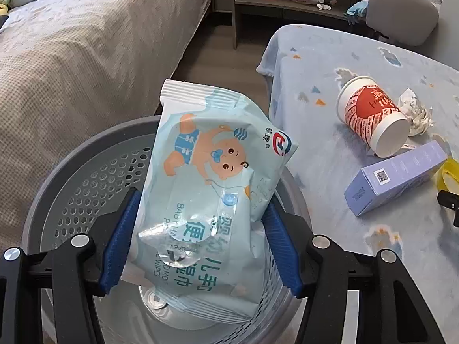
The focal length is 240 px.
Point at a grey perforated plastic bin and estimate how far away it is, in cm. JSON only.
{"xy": [88, 185], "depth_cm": 26.5}
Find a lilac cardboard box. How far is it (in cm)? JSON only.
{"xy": [381, 181], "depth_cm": 17.1}
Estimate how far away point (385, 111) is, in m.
0.195
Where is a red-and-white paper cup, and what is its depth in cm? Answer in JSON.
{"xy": [364, 106], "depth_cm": 21.7}
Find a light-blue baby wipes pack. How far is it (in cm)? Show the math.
Position in the image: (219, 158)
Edges: (144, 188), (262, 214)
Size in pixels = √((262 − 144)² + (214 − 188)²) = 121 px
Physical size ≈ 5.0 cm
Depth = focal length × physical size ÷ size in pixels = 240 × 5.0 ÷ 121 = 9.9 cm
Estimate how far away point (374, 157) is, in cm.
24.1
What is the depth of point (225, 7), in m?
1.418
